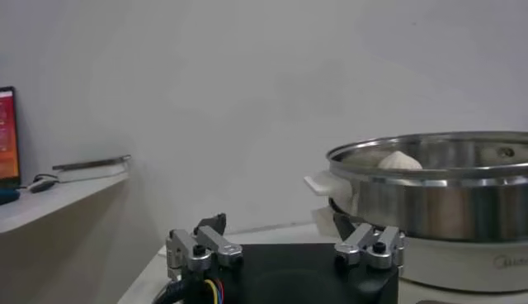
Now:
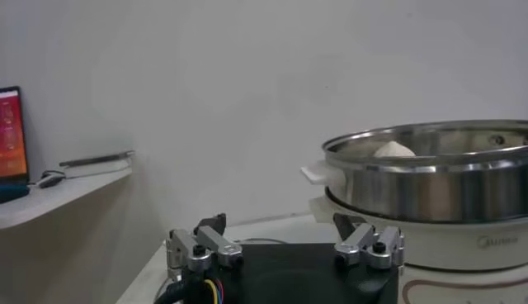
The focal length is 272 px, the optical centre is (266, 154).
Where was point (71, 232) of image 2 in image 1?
[63, 238]
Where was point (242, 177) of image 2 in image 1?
[241, 184]
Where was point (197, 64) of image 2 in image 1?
[198, 68]
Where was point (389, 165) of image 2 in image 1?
[398, 178]
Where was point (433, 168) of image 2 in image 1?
[444, 183]
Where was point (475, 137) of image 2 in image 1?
[484, 149]
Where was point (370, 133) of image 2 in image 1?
[376, 142]
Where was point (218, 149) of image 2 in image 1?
[217, 156]
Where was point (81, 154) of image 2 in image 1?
[76, 158]
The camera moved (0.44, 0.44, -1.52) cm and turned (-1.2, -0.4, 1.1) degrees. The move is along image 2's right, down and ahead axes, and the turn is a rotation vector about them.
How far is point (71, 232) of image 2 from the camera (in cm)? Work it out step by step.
In image 1: (63, 238)
Lens distortion: small
With the camera's turn undone = (63, 238) rotated by (1.2, 0.4, -1.1) degrees = (69, 235)
Parallax in y = 235 − 232 = 3 px, too small to triangulate
Depth by eye ≈ 75.0 cm
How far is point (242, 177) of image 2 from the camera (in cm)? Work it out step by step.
In image 1: (241, 184)
Lens distortion: small
With the camera's turn undone = (241, 184) rotated by (1.2, 0.4, -1.1) degrees = (243, 179)
Parallax in y = 179 − 177 = 2 px, too small to triangulate
Depth by eye ≈ 72.1 cm
